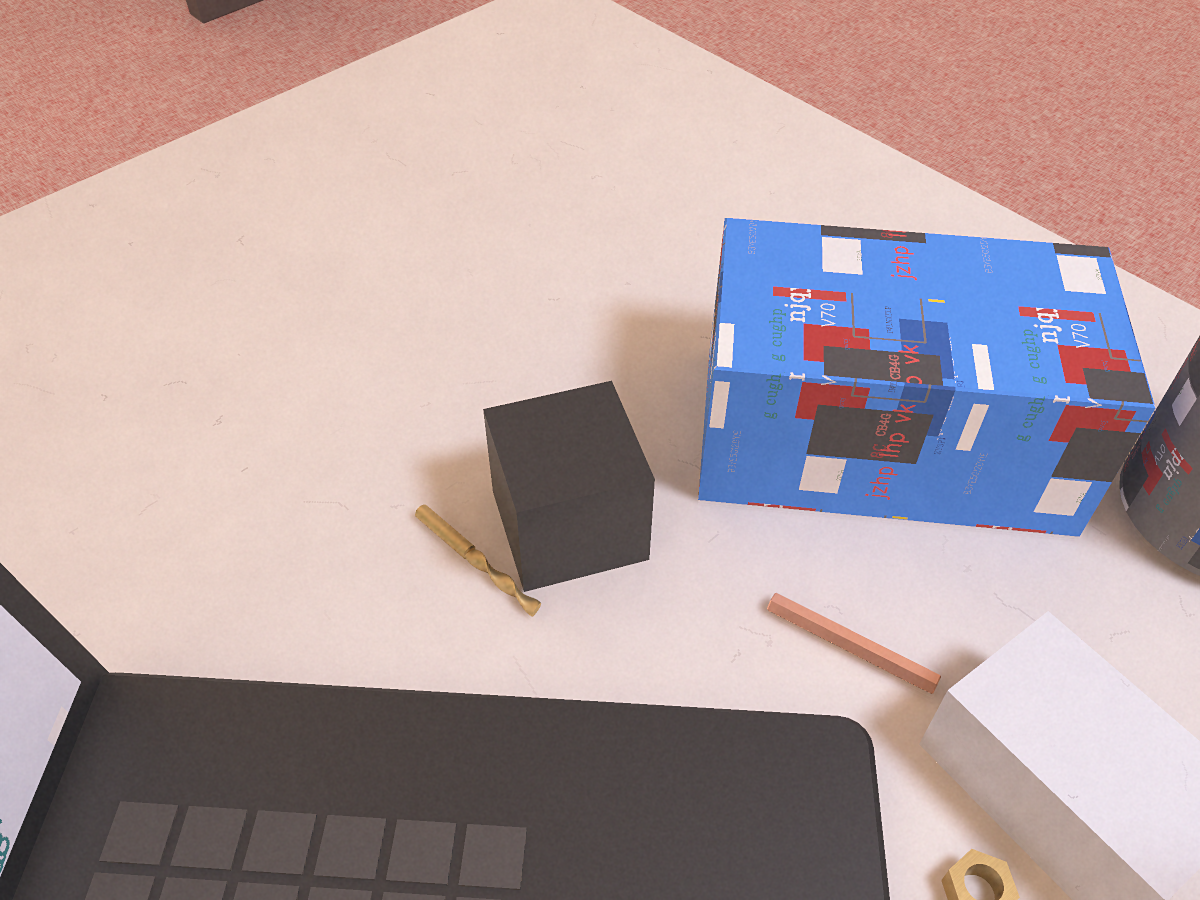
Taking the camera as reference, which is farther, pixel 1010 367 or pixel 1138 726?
pixel 1010 367

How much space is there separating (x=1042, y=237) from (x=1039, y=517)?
0.17m

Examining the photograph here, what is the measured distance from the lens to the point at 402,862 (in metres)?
0.28

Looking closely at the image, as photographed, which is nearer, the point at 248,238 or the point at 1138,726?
the point at 1138,726

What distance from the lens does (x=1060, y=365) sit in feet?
1.07

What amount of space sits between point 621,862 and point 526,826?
0.03 metres

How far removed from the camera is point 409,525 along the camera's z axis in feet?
1.21

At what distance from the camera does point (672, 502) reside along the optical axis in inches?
14.77

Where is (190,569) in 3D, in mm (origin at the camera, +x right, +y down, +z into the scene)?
(-136, 40, 357)

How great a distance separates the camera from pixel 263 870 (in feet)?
0.92

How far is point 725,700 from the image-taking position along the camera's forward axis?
0.33m

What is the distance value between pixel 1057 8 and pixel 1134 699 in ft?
6.15

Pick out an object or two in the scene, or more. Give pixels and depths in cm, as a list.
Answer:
- box (919, 376): 32.3 cm

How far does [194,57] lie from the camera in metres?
1.74

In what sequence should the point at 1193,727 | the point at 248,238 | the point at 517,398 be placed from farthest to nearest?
the point at 248,238 > the point at 517,398 > the point at 1193,727

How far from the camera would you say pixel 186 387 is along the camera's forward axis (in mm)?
410

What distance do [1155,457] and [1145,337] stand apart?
10.3 centimetres

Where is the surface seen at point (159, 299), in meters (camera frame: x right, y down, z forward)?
(-0.181, -0.062, 0.442)
